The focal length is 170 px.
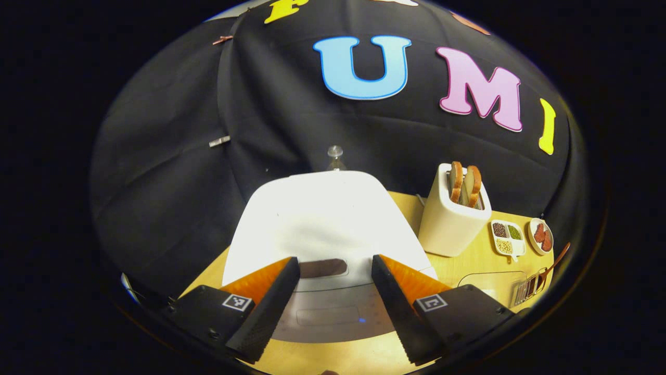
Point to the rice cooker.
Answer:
(322, 228)

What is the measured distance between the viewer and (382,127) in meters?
0.475

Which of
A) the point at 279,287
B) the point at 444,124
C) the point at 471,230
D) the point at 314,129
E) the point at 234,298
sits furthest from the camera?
the point at 314,129

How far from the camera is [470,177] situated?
0.261 metres

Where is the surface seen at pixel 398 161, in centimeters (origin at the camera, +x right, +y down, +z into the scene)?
(21.2, -11.2, 51.9)

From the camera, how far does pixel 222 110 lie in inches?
21.53

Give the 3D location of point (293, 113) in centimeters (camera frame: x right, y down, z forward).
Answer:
(-14.7, -31.4, 52.7)

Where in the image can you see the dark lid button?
(322,268)

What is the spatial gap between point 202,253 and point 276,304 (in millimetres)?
894

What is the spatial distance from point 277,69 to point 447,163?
0.718m

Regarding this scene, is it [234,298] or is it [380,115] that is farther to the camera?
[380,115]

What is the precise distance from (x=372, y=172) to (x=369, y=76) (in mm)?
375

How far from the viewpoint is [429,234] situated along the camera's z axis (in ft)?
1.034

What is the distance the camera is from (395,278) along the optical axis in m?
0.106

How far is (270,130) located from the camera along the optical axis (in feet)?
1.997

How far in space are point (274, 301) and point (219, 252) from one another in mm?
928

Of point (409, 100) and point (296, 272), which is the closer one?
point (296, 272)

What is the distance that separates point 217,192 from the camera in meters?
0.666

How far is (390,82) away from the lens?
38.1 centimetres
